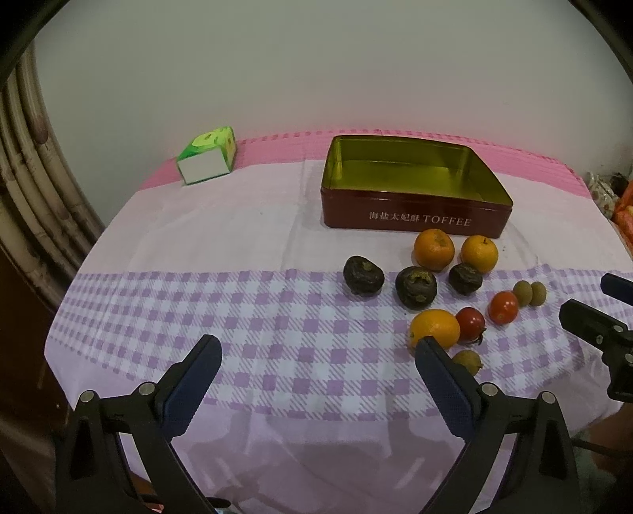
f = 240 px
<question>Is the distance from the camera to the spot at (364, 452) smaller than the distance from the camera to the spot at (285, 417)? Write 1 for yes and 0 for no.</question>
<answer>1</answer>
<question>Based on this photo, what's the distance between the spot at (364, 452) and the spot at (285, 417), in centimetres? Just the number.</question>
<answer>6.5</answer>
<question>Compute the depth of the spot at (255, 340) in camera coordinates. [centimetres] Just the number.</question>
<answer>20.0</answer>
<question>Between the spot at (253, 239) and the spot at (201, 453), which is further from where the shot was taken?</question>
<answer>spot at (253, 239)</answer>
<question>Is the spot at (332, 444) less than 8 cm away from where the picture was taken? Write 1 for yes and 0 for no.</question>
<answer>0</answer>
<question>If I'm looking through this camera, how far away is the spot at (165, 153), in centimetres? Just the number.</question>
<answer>54.1</answer>
